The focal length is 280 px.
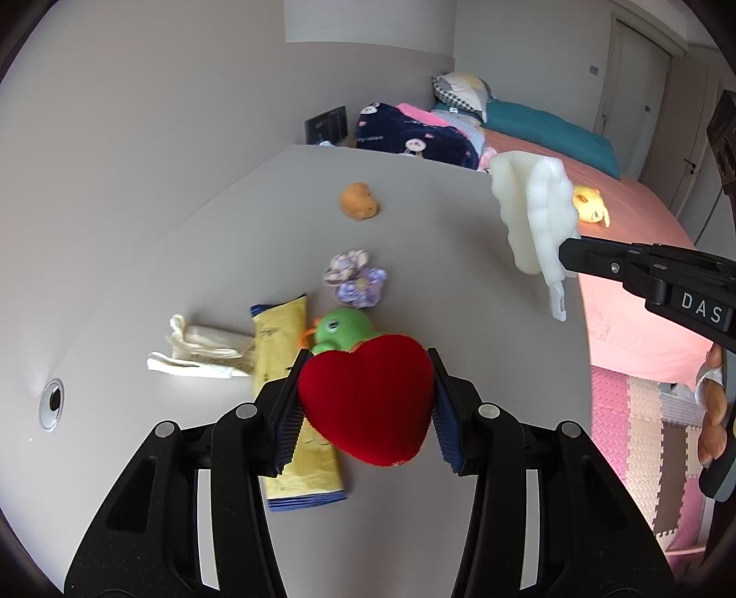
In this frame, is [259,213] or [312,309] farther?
[259,213]

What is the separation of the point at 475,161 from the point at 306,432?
656 millimetres

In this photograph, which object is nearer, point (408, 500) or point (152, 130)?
point (408, 500)

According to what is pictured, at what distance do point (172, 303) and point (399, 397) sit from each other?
0.812 ft

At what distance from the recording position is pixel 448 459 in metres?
0.073

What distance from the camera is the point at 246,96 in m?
0.336

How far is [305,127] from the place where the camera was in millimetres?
510

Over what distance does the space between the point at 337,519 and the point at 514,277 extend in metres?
0.250

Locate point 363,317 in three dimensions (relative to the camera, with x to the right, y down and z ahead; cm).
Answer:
(-0.4, 1.5, 18.7)

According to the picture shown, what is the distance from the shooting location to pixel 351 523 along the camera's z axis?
122 millimetres

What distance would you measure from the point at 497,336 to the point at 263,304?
0.616 feet

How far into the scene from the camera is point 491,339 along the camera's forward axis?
20.5cm

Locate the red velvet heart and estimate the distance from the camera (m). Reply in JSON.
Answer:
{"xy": [366, 400], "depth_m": 0.082}

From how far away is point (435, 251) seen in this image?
0.892ft

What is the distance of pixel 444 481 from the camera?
5.44 inches

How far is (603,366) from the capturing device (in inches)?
34.30

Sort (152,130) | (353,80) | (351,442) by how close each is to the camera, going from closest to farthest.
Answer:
(351,442) → (152,130) → (353,80)

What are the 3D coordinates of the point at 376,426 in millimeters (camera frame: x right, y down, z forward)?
(2, 40, 80)
